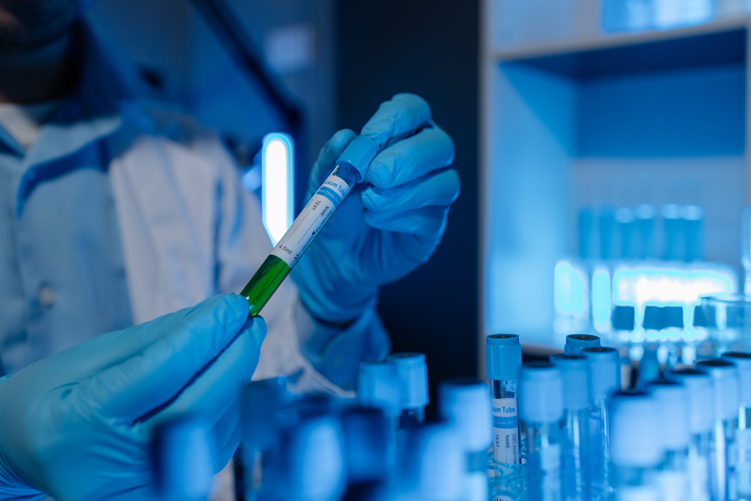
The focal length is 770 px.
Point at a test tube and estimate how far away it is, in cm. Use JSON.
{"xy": [309, 222], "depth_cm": 42.2}
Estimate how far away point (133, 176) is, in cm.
69.5
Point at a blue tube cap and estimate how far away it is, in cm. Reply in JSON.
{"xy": [541, 393], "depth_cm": 33.3}
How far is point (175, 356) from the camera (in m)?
0.370
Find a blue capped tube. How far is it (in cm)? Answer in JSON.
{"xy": [505, 394], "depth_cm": 37.2}
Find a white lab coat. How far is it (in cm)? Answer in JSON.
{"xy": [201, 242], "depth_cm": 72.3}
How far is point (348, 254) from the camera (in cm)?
53.0
